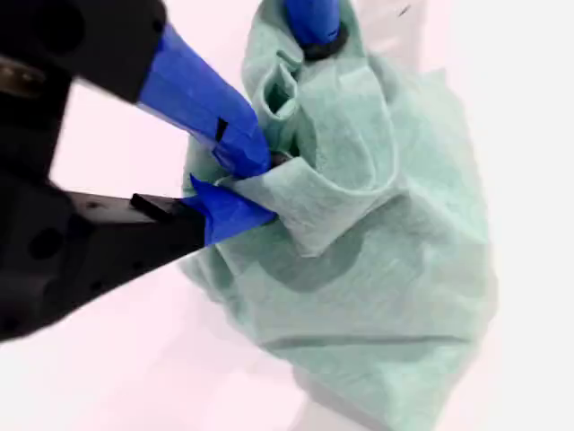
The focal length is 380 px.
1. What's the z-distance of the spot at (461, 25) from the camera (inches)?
9
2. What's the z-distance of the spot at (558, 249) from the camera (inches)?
6
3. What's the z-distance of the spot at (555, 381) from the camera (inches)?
6
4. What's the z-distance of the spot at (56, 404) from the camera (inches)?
12
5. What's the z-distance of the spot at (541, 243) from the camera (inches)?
6
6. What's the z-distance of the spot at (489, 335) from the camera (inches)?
6
